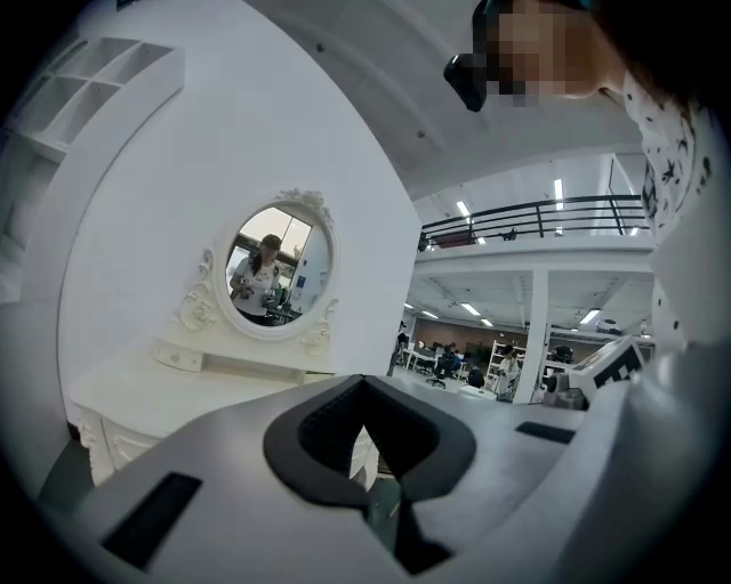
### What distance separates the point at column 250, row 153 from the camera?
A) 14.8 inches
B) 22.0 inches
B

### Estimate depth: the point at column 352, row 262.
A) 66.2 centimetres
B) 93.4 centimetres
B

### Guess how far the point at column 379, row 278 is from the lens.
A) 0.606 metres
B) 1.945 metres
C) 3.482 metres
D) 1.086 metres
D

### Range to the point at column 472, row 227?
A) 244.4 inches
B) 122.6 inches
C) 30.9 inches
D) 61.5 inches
B

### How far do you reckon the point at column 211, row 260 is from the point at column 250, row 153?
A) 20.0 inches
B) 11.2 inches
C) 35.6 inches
A

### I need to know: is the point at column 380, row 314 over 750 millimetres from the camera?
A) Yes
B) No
A

